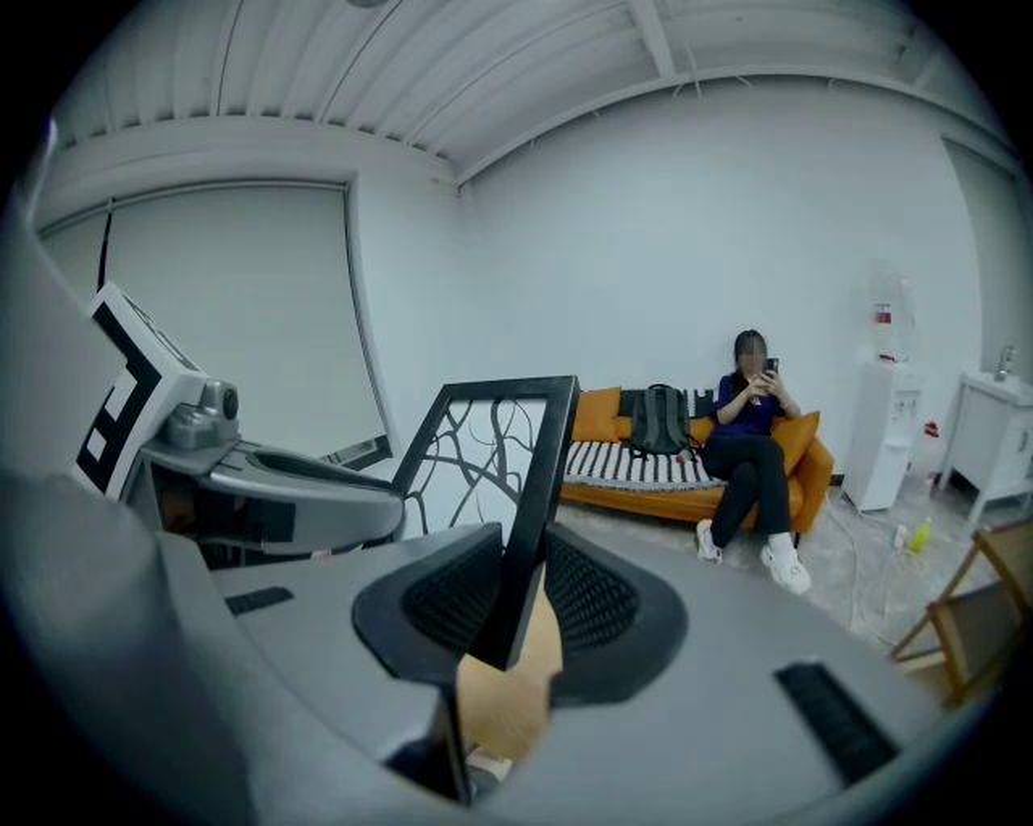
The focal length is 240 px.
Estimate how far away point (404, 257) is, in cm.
151.6
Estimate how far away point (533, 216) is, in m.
1.57
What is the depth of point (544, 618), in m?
0.46
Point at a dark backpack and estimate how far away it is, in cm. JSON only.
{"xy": [662, 412], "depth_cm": 132.1}
